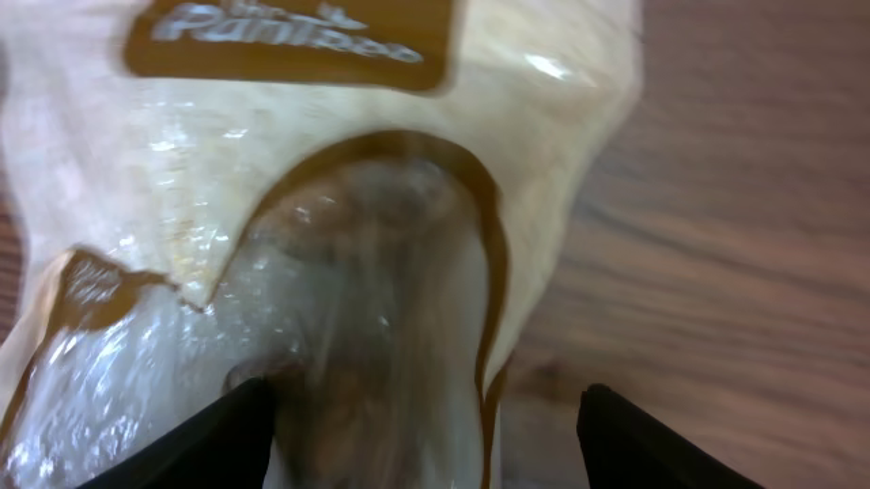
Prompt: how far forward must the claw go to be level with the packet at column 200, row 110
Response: About 4.1 centimetres, forward only.

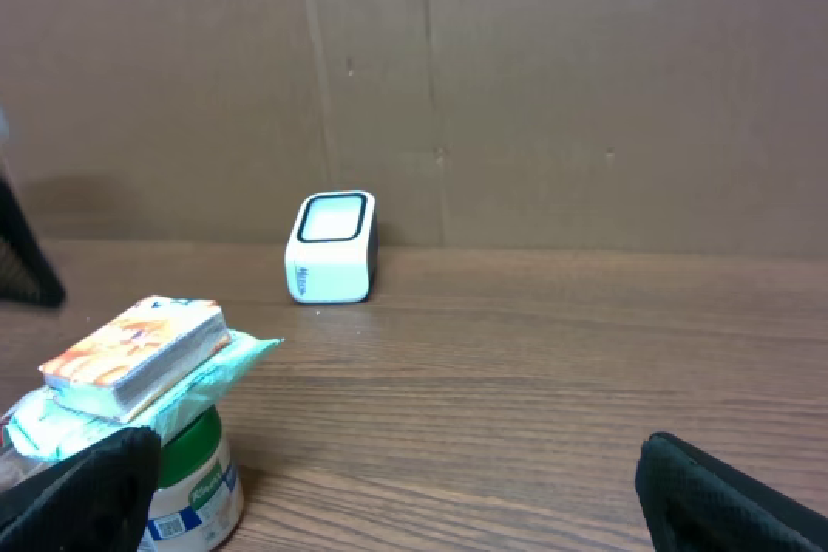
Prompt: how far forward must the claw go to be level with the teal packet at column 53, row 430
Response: About 10.8 centimetres, forward only.

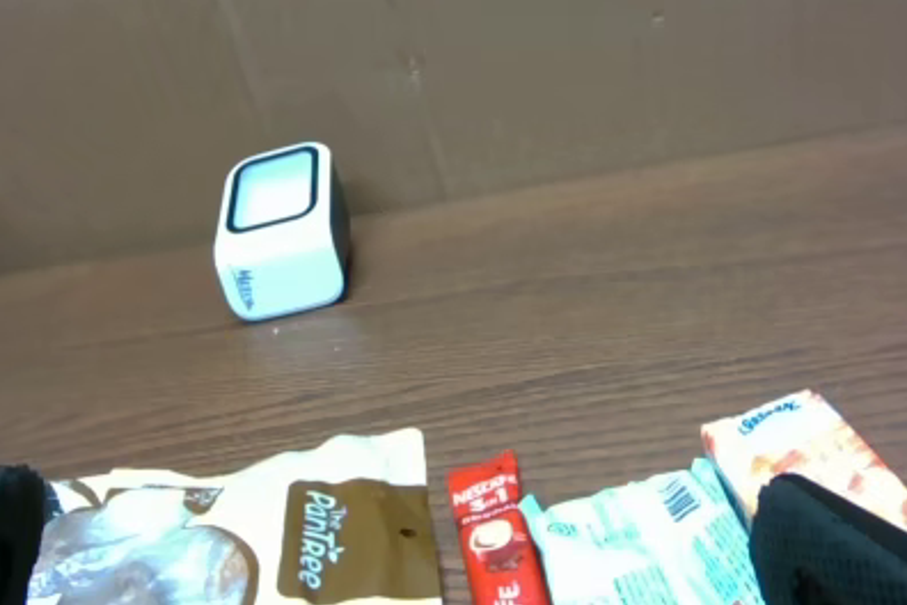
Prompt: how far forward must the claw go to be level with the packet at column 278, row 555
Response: About 15.2 centimetres, forward only.

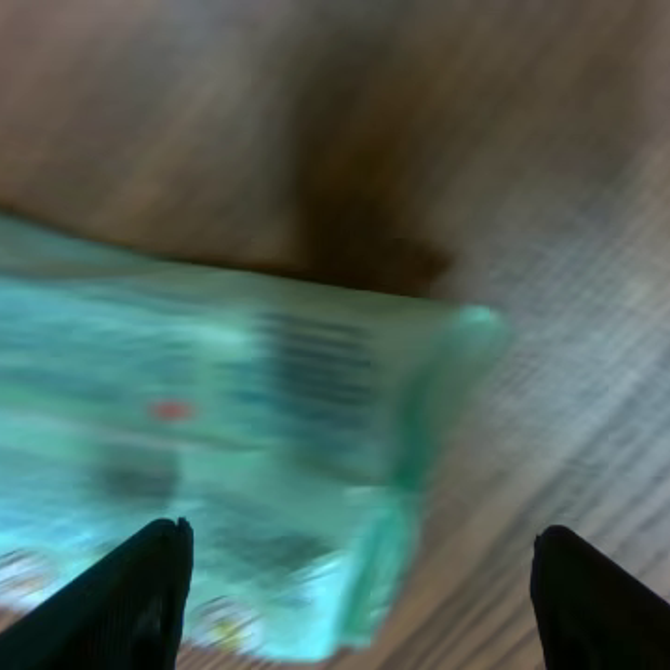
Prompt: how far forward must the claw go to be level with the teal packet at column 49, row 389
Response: About 2.0 centimetres, forward only.

